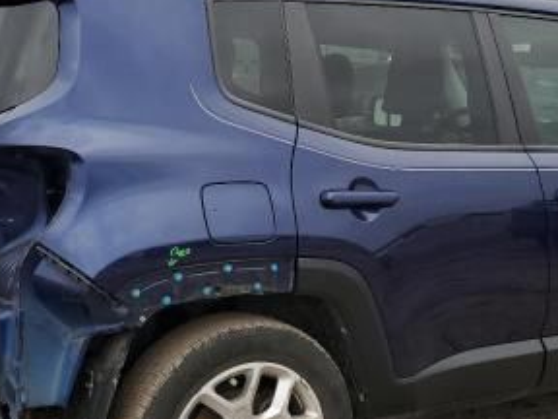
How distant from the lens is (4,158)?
2900mm

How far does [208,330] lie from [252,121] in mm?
652

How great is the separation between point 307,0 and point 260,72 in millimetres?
328

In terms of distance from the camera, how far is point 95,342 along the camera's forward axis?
2.84m

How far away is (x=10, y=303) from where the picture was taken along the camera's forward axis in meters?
2.83

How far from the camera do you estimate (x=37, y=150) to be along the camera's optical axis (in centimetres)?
282

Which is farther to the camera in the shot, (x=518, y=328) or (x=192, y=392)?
(x=518, y=328)

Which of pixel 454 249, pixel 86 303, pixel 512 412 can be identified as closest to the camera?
pixel 86 303

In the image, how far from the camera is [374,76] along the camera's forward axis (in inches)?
133

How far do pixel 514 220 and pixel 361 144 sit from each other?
0.65 m

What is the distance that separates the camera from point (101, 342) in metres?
2.86

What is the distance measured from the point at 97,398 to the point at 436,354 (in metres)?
1.19

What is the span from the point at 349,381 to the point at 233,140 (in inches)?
35.8

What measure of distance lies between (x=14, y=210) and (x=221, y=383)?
0.79 metres

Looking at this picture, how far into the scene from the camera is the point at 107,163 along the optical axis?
2818 millimetres

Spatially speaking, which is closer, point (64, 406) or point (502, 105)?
point (64, 406)

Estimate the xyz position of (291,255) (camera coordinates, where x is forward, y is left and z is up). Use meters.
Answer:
(3.01, -0.04, -0.14)

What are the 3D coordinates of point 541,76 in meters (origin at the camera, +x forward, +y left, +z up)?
(3.74, -1.00, 0.50)

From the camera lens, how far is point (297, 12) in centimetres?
327

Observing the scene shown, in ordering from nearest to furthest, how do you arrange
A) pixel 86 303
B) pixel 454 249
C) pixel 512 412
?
pixel 86 303 → pixel 454 249 → pixel 512 412

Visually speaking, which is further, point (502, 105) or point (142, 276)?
point (502, 105)

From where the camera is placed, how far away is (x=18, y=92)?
296 cm

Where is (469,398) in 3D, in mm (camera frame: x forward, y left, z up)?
(3488, -684, -677)
